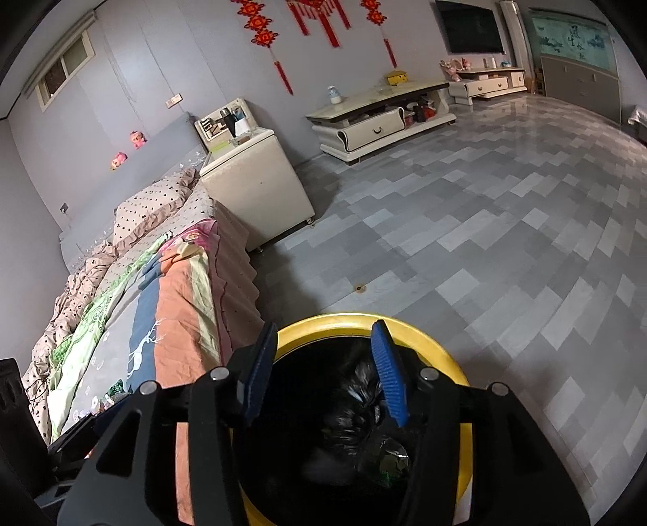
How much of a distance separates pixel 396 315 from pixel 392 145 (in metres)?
1.68

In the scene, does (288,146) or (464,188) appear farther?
(288,146)

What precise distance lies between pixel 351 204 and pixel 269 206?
0.49m

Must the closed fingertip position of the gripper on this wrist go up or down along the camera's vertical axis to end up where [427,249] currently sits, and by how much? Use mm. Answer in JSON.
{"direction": "up", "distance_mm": 97}

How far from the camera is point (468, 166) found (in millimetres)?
1349

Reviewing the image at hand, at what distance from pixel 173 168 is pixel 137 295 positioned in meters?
1.45

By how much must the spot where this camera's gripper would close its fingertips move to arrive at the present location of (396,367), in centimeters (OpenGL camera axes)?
(2.8, -0.6, 3.9)

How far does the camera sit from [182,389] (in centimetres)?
7.1

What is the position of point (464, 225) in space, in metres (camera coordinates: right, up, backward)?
(0.654, 0.174, -1.023)

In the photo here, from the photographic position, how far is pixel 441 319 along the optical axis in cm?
77.0

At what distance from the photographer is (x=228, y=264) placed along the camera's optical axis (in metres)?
0.82

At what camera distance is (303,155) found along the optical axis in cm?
234.6

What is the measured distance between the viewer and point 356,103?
176.6 centimetres

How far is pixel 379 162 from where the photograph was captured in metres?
1.78

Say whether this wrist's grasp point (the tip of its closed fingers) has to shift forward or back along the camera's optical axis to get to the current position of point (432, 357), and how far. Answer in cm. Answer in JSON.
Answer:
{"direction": "forward", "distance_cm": 7.3}

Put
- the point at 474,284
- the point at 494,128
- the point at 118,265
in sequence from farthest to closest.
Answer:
the point at 494,128 > the point at 118,265 > the point at 474,284

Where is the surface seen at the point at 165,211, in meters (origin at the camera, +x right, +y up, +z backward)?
(-1.075, 0.350, -1.403)

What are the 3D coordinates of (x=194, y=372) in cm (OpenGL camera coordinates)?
(-21.4, -18.0, -34.0)

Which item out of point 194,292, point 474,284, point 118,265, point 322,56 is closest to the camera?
point 194,292

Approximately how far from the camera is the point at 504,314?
67.2 centimetres

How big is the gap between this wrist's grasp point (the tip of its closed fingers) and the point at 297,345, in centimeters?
16.6

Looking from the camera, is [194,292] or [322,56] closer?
[194,292]

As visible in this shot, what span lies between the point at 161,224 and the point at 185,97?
124.8 centimetres

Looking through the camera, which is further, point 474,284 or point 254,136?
point 254,136

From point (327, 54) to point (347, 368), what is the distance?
265.9cm

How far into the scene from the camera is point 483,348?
2.081 ft
